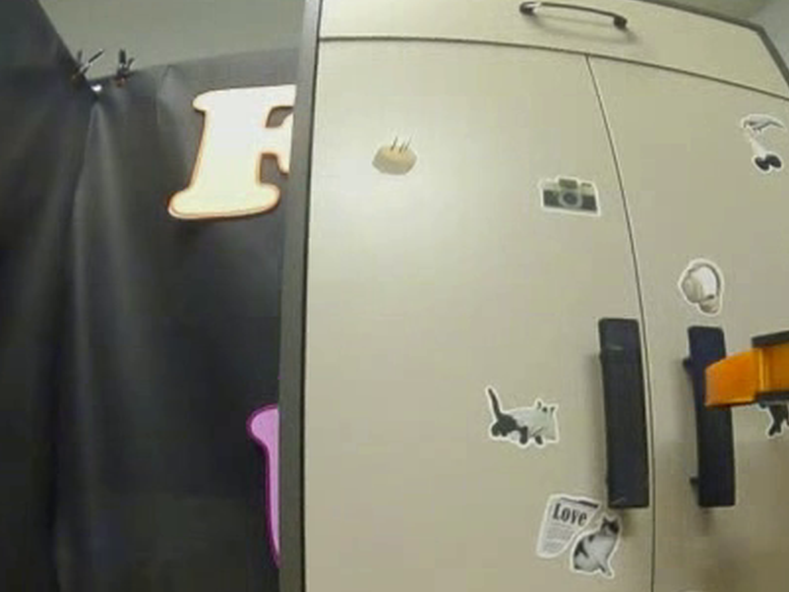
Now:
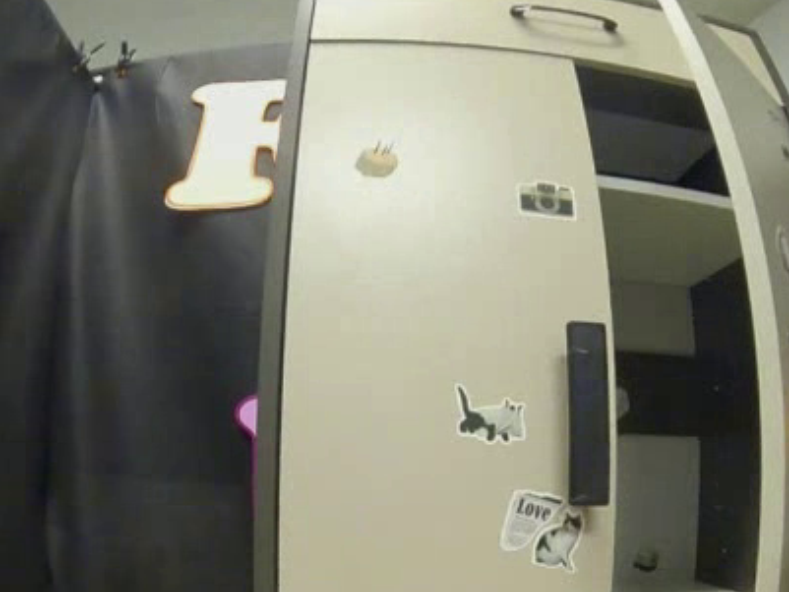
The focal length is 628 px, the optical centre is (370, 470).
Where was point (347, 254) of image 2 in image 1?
[367, 252]
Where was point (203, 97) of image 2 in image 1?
[205, 104]
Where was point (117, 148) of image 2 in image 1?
[117, 156]
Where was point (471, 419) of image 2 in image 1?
[503, 422]
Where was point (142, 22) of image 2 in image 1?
[139, 30]
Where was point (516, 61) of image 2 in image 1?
[530, 58]
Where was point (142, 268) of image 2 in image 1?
[147, 278]
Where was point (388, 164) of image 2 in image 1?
[406, 161]
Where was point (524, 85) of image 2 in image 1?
[540, 81]
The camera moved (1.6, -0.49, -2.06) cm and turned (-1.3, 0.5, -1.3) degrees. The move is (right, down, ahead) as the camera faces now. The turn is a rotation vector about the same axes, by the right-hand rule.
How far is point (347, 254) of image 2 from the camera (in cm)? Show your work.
Match in image 1: (367, 252)
Lens distortion: too large to triangulate
Depth by eye: about 43.7 cm
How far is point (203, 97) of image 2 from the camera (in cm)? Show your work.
Match in image 1: (205, 104)
Lens distortion: too large to triangulate
Depth by eye: about 86.0 cm
